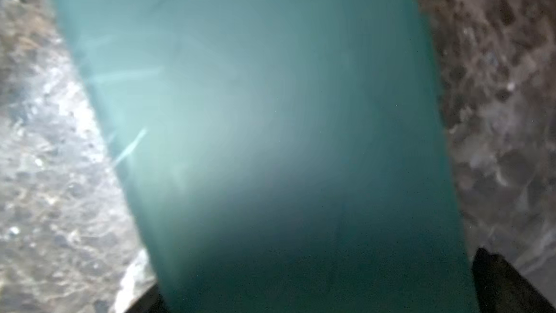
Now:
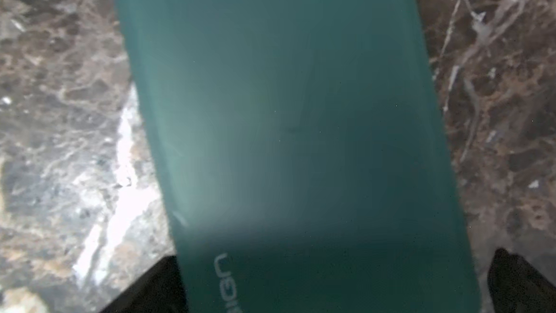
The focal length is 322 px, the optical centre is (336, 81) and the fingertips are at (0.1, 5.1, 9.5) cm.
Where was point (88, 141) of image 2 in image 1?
[89, 285]
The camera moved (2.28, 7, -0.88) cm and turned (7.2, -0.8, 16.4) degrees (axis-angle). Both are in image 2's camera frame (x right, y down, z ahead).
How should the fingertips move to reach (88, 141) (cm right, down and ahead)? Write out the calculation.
Match in image 1: (89, 285)
Lens distortion: small
With the camera's turn undone = (89, 285) rotated by (-7.2, 0.8, -16.4) degrees = (150, 414)
Disparity in y = 414 − 141 = 273 px
Pixels from centre = 414 − 81 = 333 px
Depth = (focal length × move down − pixels from centre × move ahead) / disparity = (322 × 7 − 333 × (-0.88)) / 273 = (2254 − (-293.04)) / 273 = 2547.04 / 273 = 9.3 cm
Right of the camera = (x − centre x) × depth / focal length = (88 − 336) × 9.3 / 322 = -7.2 cm
Down from the camera = (y − centre y) × depth / focal length = (141 − 81) × 9.3 / 322 = 1.7 cm
From the fingertips = (right, down, depth) − fingertips = (-7.2, 1.7, 9.3) − (0.1, 5.1, 9.5) = (-7.3, -3.4, -0.2) cm
Would closing now pinch that exact spot? no
